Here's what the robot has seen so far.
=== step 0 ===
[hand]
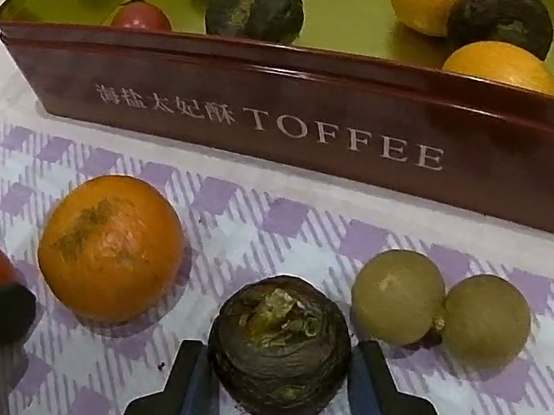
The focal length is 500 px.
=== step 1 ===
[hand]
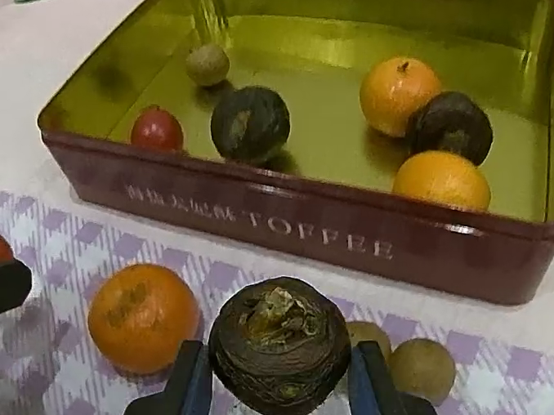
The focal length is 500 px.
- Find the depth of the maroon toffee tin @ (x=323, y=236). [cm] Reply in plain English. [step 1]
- 19.1 centimetres, roughly.
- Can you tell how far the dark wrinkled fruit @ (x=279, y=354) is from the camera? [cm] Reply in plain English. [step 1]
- The camera is 11.2 centimetres from the dark wrinkled fruit @ (x=279, y=354).
